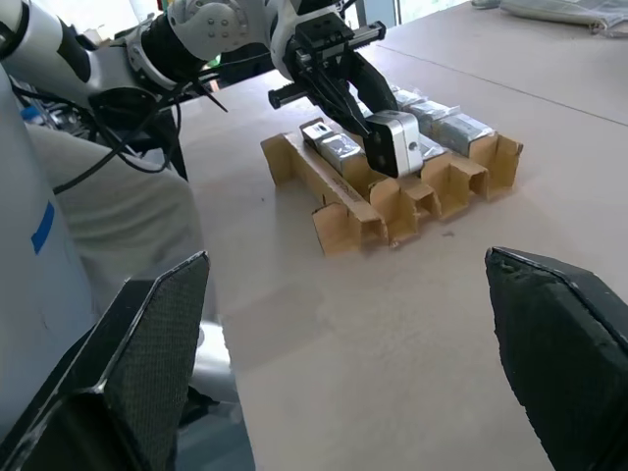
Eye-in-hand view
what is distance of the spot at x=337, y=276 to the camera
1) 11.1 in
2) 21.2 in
1
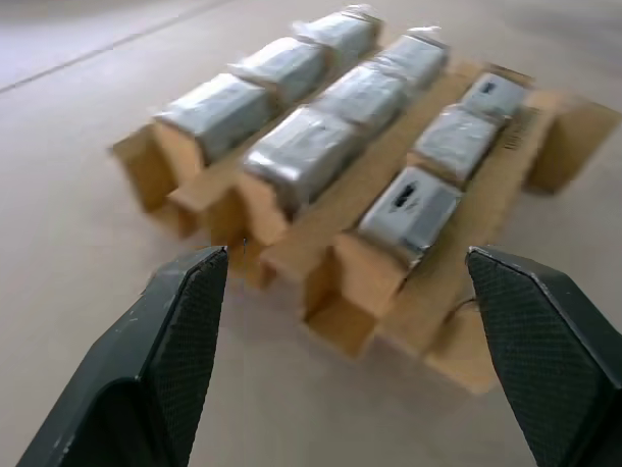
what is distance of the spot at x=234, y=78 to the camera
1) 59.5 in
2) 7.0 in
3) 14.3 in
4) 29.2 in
2
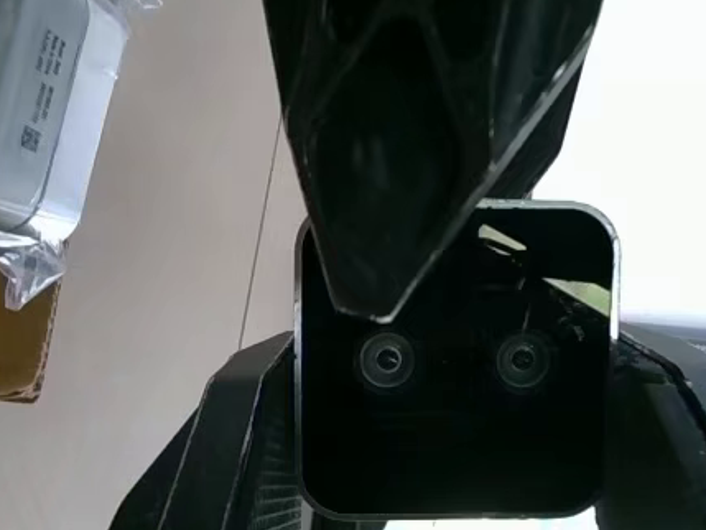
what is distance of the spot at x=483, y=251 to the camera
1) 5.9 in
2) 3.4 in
2
